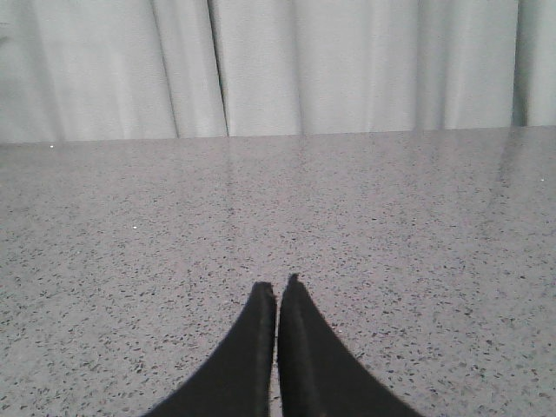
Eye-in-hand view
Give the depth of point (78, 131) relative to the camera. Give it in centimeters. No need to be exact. 62
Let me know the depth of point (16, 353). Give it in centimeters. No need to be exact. 23
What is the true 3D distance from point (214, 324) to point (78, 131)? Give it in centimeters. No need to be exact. 48
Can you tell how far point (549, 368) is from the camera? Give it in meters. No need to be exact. 0.21
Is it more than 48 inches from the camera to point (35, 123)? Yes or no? No
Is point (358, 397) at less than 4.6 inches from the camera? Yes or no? Yes
